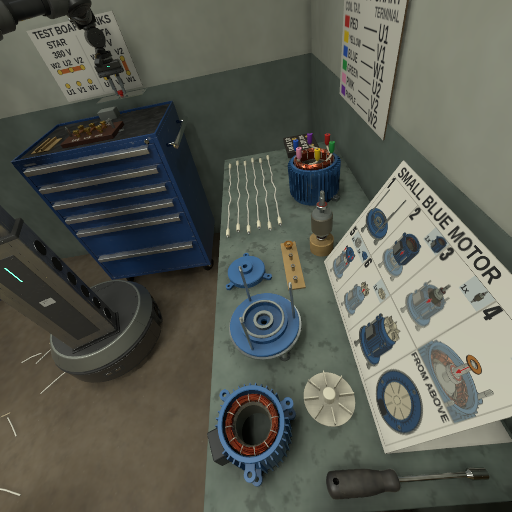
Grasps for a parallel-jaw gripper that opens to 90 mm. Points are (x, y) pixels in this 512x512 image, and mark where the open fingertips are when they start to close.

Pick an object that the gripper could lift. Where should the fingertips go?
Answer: [[385, 458], [389, 506]]

